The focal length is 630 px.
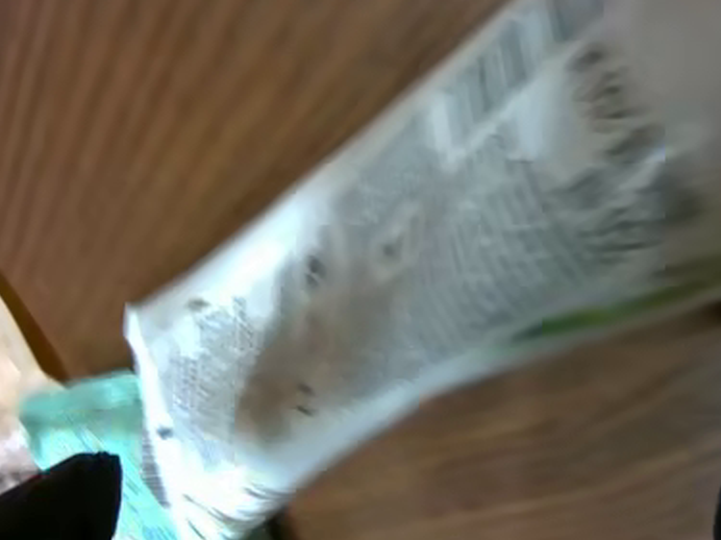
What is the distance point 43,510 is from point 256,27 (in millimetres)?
101

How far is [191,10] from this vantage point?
145 mm

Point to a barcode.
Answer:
(500, 75)

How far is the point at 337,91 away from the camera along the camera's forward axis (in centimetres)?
13.3

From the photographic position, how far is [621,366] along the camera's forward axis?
0.409ft

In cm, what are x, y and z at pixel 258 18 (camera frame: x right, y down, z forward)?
(-2.2, -5.4, 13.6)

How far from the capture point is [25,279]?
23.1 centimetres

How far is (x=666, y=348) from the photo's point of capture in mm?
118

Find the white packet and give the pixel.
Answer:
[535, 223]

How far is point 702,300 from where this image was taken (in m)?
0.110

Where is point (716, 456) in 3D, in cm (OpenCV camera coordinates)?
(7.3, 3.8, 12.2)

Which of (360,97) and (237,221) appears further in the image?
(237,221)

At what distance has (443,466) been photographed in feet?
0.533

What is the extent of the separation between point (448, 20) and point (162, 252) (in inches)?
4.33

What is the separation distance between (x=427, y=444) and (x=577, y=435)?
1.61 inches

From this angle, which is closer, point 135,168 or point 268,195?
point 268,195

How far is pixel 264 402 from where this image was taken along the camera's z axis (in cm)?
14.2

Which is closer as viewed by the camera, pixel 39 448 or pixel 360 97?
pixel 360 97

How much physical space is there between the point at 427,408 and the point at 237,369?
4.8cm
